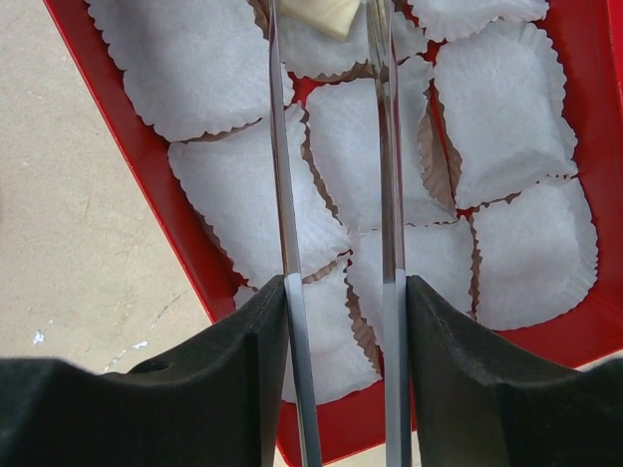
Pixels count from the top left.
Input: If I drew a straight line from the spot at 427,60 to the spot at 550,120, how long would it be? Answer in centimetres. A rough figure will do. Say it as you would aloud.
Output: Seven centimetres
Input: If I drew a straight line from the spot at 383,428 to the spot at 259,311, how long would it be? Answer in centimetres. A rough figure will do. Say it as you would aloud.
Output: Fifteen centimetres
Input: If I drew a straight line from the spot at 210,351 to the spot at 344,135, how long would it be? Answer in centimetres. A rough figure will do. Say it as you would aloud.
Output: Fifteen centimetres
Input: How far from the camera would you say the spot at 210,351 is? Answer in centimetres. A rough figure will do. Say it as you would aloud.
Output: Eight centimetres
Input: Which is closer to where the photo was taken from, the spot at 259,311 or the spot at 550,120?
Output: The spot at 259,311
